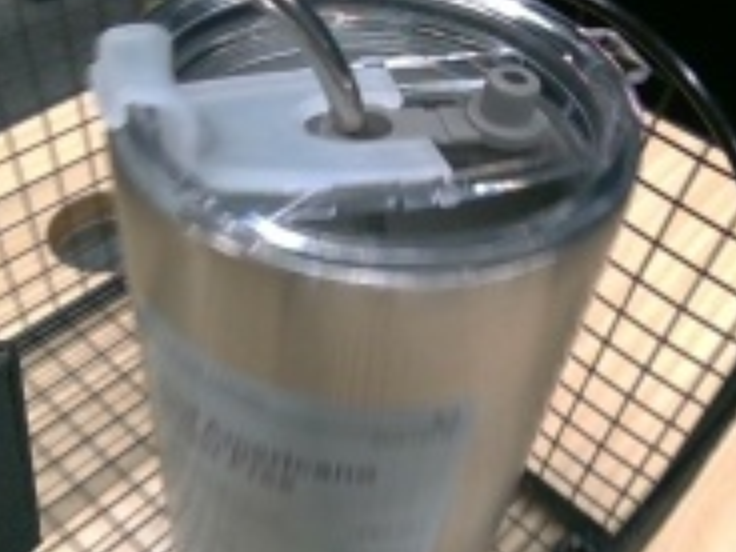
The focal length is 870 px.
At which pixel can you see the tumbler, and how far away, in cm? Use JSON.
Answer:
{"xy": [370, 370], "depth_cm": 12.7}

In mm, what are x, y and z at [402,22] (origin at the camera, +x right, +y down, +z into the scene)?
(6, -47, 164)

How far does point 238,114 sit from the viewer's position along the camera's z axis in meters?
0.14

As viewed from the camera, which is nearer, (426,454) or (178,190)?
(178,190)

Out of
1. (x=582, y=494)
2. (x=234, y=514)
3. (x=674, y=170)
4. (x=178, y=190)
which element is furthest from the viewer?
(x=674, y=170)

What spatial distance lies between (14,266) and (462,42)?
9.56 inches

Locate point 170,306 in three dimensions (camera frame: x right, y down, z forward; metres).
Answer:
(-0.031, 0.005, 0.136)

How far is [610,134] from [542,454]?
0.18 m

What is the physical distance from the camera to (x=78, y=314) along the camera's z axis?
1.051 ft

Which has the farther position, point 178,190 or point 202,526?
point 202,526

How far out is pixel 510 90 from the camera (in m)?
0.15

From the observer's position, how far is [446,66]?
157mm

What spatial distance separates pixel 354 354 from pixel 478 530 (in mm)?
74

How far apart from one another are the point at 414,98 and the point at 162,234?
51 mm

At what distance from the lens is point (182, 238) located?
12.4 cm

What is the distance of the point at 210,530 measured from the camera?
17.8 centimetres

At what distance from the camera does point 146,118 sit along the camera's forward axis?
0.409 feet

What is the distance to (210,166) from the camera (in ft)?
0.41
